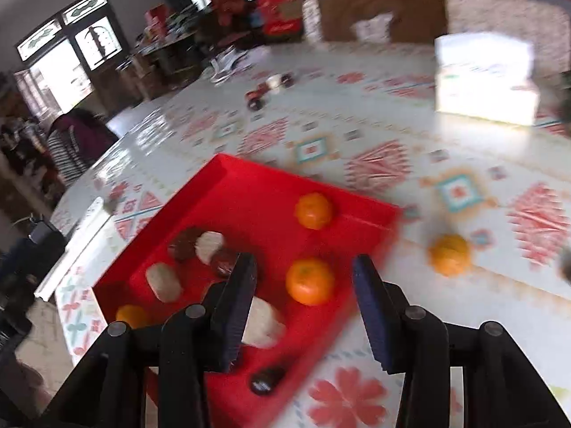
From the viewpoint of this photo, the orange at pixel x=310, y=278 is 182 mm away.
The real width of the orange at pixel x=310, y=278 is roughly 35 mm.
